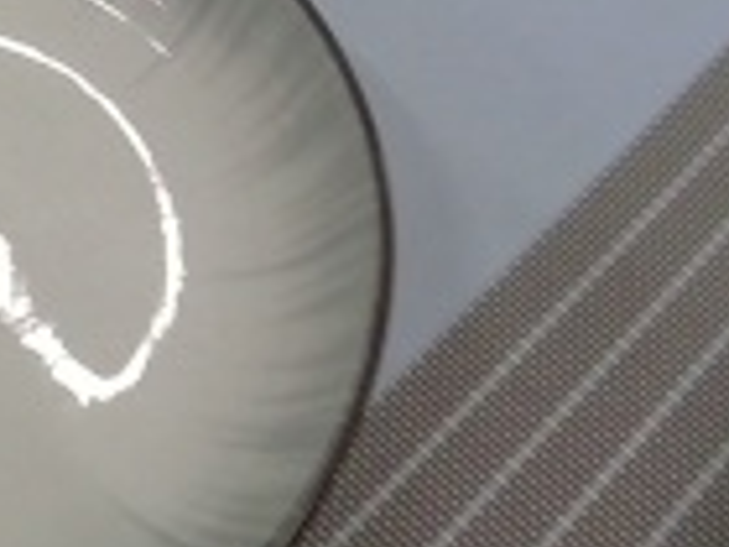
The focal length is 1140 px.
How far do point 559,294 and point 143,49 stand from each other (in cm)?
9.5

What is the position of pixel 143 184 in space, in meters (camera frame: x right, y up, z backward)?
(-0.042, 0.017, -0.212)

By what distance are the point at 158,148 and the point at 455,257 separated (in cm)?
6.3

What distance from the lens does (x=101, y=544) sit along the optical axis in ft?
0.59

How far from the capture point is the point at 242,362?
0.638 feet

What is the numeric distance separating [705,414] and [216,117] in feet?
0.35

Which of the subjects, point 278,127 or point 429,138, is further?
point 429,138

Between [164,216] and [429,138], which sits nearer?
[164,216]

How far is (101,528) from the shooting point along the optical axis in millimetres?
180

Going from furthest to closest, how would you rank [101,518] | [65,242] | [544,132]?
[544,132] > [65,242] > [101,518]

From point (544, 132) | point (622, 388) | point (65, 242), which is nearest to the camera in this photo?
point (65, 242)

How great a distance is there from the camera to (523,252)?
23.7 cm

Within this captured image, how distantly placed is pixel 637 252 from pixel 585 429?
41mm

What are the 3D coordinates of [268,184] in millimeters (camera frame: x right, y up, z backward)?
(-18, 16, -207)

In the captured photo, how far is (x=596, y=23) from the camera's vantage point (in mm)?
270

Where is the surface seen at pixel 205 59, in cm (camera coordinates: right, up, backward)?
(-3.1, 4.1, -21.6)

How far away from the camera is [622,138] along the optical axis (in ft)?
0.84

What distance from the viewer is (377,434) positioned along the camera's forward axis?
0.21 m

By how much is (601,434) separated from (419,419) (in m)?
0.03

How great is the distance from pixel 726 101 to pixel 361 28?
0.261 feet

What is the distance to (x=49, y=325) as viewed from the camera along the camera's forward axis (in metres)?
0.20

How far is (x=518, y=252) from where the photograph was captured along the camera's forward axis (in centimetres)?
23.7

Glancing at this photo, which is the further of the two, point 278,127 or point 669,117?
point 669,117
